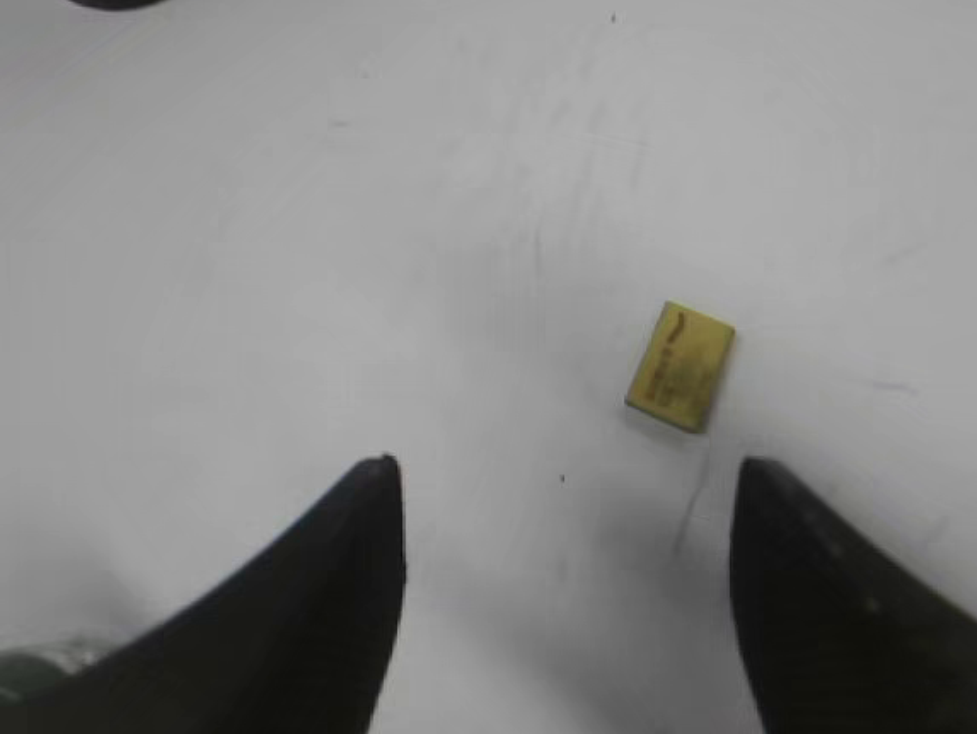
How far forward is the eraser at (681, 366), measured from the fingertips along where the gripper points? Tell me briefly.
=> Around 11 centimetres to go.
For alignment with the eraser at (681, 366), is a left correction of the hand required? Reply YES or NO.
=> NO
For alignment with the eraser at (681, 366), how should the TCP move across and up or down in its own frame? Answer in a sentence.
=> You'd move 3 centimetres to the right and 3 centimetres down.
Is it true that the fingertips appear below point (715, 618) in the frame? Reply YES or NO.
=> NO.
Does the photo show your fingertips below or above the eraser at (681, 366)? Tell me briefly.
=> The fingertips appear below the eraser at (681, 366) in the photo.
